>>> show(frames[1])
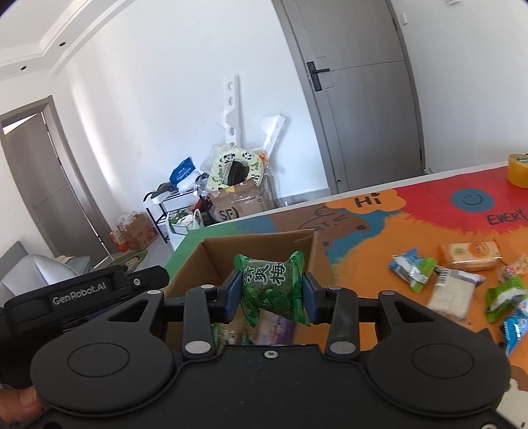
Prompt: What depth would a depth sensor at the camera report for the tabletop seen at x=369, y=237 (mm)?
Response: Roughly 371 mm

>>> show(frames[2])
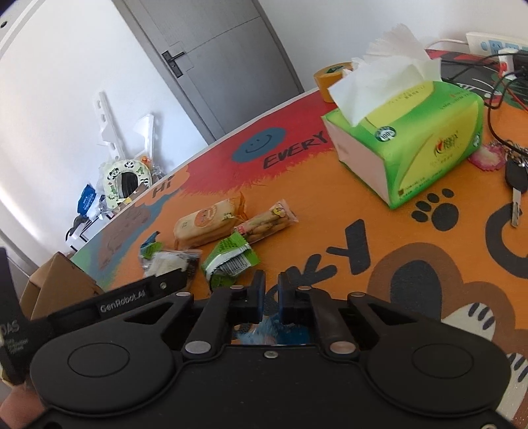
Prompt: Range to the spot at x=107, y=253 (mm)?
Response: Roughly 390 mm

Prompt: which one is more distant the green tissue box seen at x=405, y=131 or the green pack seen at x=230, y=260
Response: The green pack

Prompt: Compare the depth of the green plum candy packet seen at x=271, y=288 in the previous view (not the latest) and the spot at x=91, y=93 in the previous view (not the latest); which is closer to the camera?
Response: The green plum candy packet seen at x=271, y=288 in the previous view (not the latest)

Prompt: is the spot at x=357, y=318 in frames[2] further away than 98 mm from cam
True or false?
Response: False

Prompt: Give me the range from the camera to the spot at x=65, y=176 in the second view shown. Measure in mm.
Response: Roughly 1546 mm

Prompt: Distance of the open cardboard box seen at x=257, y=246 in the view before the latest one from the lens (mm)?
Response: Roughly 290 mm

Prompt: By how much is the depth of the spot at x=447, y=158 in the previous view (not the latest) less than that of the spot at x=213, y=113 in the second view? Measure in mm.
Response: 381 mm

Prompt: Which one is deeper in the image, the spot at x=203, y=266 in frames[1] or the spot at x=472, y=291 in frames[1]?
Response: The spot at x=203, y=266 in frames[1]

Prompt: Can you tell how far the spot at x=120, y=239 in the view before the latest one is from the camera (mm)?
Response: Roughly 2272 mm

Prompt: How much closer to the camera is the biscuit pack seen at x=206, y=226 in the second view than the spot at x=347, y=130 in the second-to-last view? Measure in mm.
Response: 1450 mm

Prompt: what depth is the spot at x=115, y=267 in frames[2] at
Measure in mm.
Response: Roughly 334 mm

